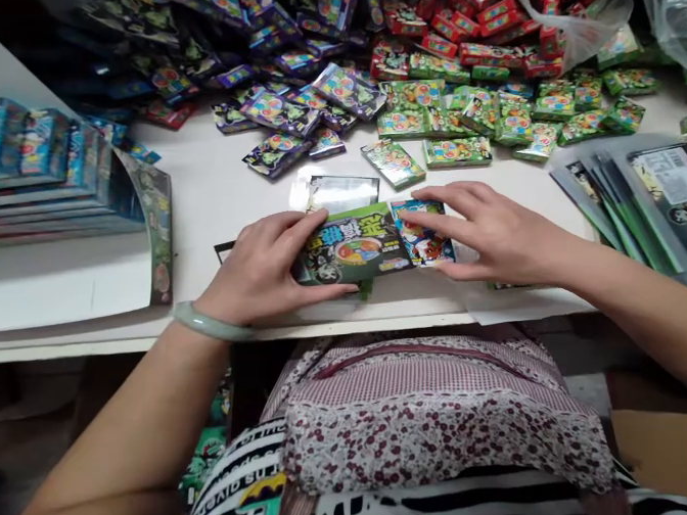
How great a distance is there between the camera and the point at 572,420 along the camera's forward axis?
19.4 cm

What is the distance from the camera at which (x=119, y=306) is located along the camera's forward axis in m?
0.41

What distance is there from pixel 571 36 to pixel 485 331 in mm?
458

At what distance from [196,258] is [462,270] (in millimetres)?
304

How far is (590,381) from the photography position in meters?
0.98

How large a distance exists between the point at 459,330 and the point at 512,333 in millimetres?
68

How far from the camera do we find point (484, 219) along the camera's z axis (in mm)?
224

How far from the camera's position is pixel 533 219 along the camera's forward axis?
0.735 ft

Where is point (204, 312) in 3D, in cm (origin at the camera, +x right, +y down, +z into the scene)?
(-10.6, 5.7, 30.5)

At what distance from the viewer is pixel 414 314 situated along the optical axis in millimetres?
356

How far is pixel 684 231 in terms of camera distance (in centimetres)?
28.2

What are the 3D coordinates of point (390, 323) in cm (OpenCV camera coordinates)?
(5.3, 9.1, 35.2)

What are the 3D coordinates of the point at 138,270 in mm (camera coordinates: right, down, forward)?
(-217, 15, 425)

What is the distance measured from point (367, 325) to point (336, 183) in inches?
8.59

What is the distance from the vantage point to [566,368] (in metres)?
1.01

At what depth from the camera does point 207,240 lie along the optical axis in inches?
16.55

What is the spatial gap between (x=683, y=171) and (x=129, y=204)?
59.6 cm

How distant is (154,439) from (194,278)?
0.19m
